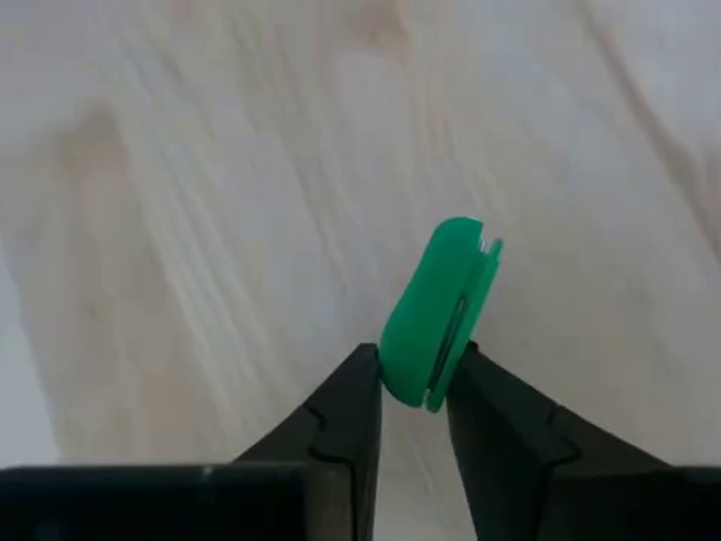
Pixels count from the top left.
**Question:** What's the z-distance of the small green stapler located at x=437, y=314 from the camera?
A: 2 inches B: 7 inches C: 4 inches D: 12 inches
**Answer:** C

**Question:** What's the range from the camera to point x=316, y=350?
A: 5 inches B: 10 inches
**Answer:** A

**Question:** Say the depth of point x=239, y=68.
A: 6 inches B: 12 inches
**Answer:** A

